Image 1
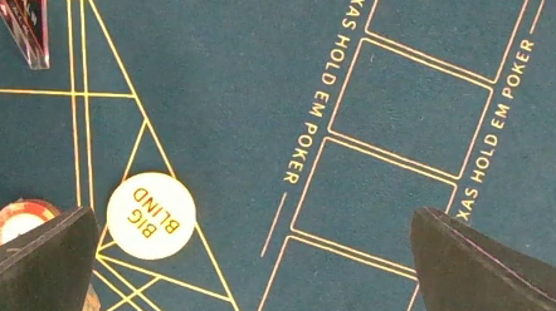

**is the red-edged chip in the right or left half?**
left

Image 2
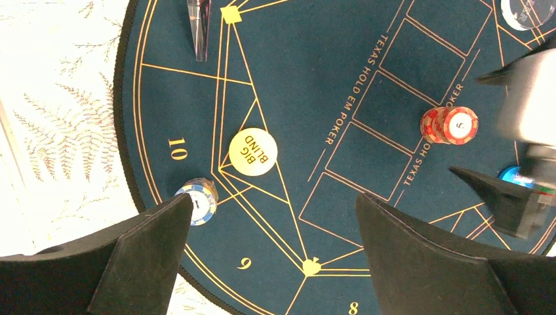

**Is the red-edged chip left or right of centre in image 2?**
right

